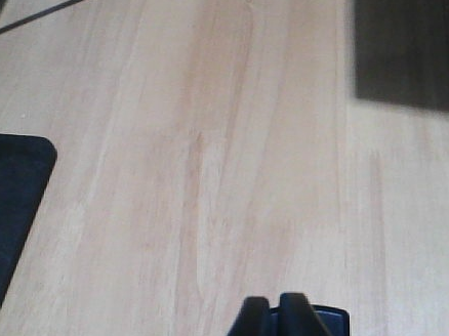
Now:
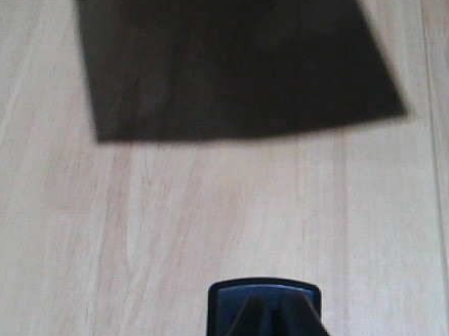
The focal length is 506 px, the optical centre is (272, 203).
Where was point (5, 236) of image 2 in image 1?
[101, 271]
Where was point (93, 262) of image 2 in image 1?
[171, 291]
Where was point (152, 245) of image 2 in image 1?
[217, 275]
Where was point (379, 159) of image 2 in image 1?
[412, 191]
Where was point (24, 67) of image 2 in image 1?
[109, 129]
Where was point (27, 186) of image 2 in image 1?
[116, 230]
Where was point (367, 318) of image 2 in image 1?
[404, 334]
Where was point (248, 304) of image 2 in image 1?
on the gripper
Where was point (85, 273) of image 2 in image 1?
[165, 300]
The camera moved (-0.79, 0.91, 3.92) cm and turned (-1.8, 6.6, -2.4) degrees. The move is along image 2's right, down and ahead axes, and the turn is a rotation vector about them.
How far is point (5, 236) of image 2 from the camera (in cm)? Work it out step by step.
In image 1: (101, 271)
Lens distortion: small
With the camera's turn undone = (101, 271) rotated by (1.8, -6.6, 2.4) degrees = (31, 249)
Shift in x = 31 - 5 = 26 px
Pixels from centre = 31 - 272 = -241 px
Depth = (focal length * move right - pixels from centre * move ahead) / shift = (506 * (-0.79) - (-241) * 3.92) / 26 = (-399.74 - (-944.72)) / 26 = 544.98 / 26 = 21.0 cm
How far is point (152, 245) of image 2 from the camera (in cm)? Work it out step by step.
In image 1: (217, 275)
Lens distortion: small
With the camera's turn undone = (217, 275) rotated by (1.8, -6.6, 2.4) degrees = (155, 256)
Shift in y = 256 - 245 = 11 px
Pixels from centre = 256 - 203 = 53 px
Depth = (focal length * move down - pixels from centre * move ahead) / shift = (506 * 0.91 - 53 * 3.92) / 11 = (460.46 - 207.76) / 11 = 252.7 / 11 = 23.0 cm
